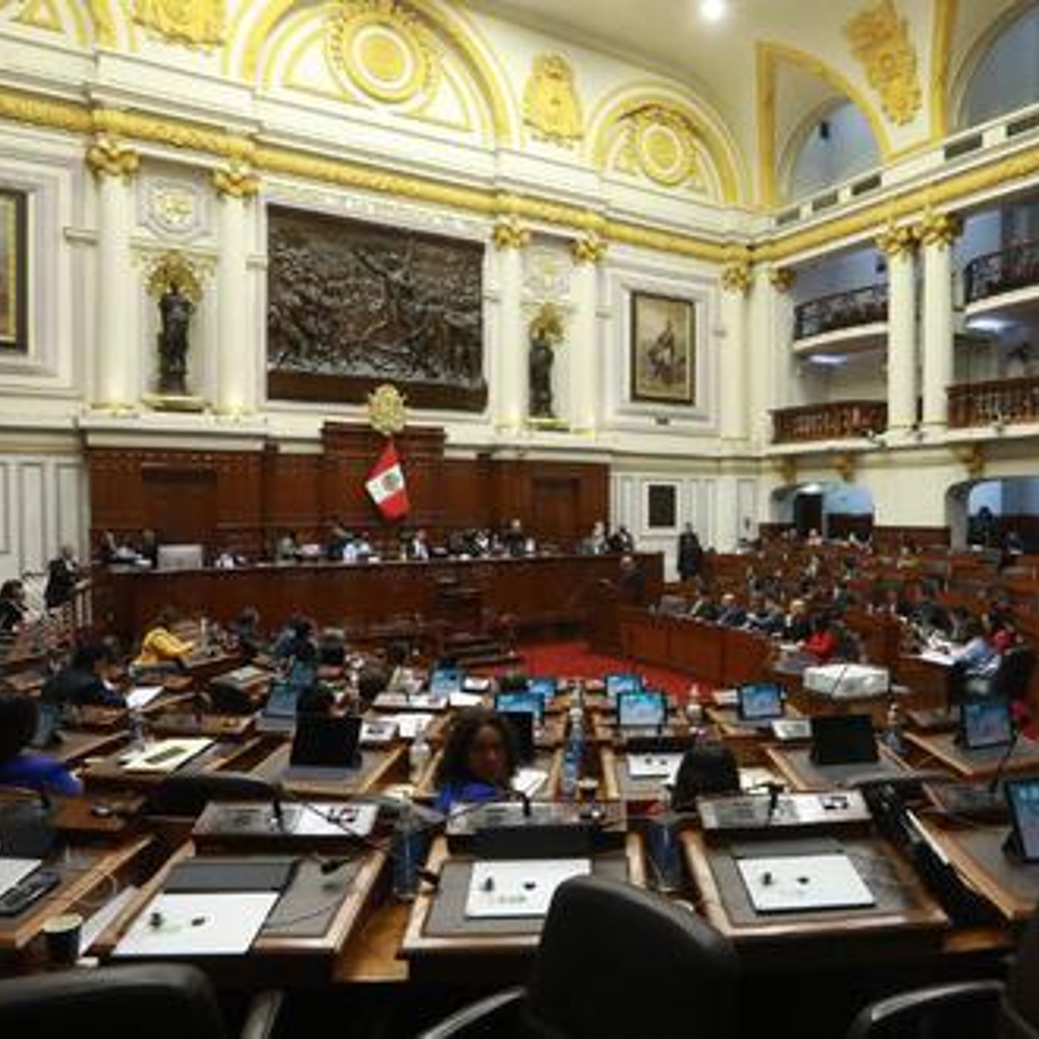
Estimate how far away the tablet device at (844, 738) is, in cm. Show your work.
Edge pixels: (809, 739), (877, 740)
Physical size ≈ 29.6 cm
Size in the image = √((877 − 809)² + (740 − 739)²) = 68 px
Focal length ≈ 870 px
Depth = focal length × physical size ÷ size in the image = 870 × 29.6 ÷ 68 = 378.7 cm
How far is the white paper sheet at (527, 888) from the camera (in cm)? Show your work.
Edge pixels: (470, 874), (591, 872)
Physical size ≈ 34.1 cm
Size in the image = √((591 − 470)² + (874 − 872)²) = 121 px
Depth = focal length × physical size ÷ size in the image = 870 × 34.1 ÷ 121 = 245.2 cm
